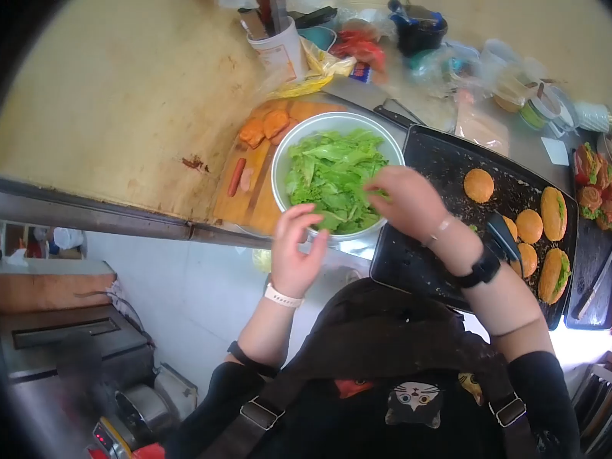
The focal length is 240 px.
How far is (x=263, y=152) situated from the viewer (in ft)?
1.986

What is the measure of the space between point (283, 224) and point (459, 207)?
0.420 metres

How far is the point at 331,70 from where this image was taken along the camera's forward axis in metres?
0.578

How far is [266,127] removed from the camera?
1.936ft

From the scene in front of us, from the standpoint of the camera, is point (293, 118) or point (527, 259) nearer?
point (527, 259)

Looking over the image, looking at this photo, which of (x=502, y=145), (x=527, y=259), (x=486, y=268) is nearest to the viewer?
(x=486, y=268)

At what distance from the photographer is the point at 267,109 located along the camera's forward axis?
2.002 ft

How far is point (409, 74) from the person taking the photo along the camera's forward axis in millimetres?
527

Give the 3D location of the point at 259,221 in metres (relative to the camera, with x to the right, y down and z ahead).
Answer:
(-0.119, -0.021, 0.589)

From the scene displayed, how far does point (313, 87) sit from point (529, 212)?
674 mm

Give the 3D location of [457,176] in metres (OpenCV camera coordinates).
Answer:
(0.363, -0.135, 0.478)

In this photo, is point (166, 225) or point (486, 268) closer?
point (486, 268)

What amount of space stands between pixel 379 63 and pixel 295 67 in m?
0.242

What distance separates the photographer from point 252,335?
1.104 feet

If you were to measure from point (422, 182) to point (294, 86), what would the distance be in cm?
50.5

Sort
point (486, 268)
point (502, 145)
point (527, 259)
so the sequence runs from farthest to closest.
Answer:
point (502, 145), point (527, 259), point (486, 268)

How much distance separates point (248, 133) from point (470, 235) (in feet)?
1.895

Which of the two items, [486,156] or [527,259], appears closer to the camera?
[527,259]

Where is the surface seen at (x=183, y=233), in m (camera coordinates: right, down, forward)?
(-0.315, 0.008, 0.547)

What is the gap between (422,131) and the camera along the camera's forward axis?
1.644ft

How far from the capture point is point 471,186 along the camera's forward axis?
0.435 metres

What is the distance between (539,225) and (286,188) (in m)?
0.617

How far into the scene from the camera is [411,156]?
0.515m
